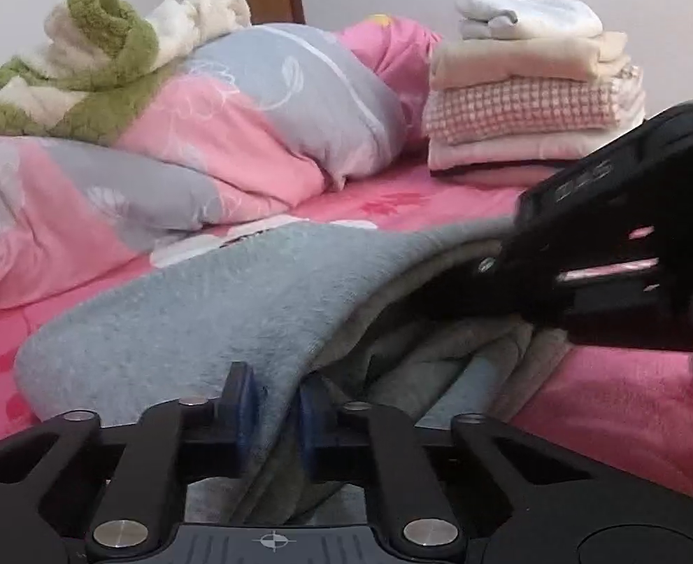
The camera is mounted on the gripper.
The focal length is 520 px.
[request] Tell me how far into the scene point <134, 53> sits, measured from the camera. In centimetres, please.
[reply] 49.8
[request] what depth is point <106, 303> at
In centimetres, please.
[reply] 27.0
[request] Compare the depth of point <653, 189> and point <392, 47>. Which is farther?
[reply] point <392, 47>
[request] Which one is closer to the lens, point <551, 133> or point <454, 445>, in this image?
[reply] point <454, 445>
[request] For this image, determine the depth of point <394, 201>. In centimetres, please.
[reply] 69.2
[request] Let me check the distance from point <394, 201> to point <392, 47>. In centimetres, please.
[reply] 33.9
